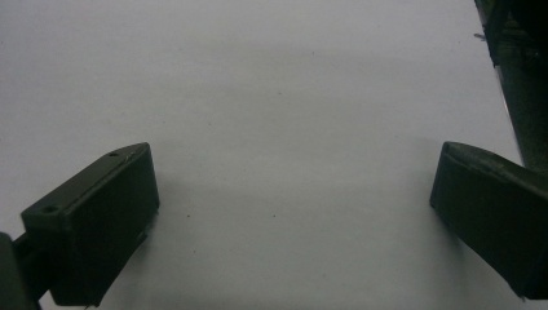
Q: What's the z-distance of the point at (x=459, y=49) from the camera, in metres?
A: 0.124 m.
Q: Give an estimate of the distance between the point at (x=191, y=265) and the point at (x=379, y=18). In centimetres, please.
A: 13.1 cm.
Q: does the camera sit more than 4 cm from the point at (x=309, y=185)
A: Yes.
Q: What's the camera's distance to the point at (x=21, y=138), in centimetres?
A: 9.2 cm.
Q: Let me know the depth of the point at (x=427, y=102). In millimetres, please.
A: 113 mm.
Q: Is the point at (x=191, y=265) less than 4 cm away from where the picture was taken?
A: No.
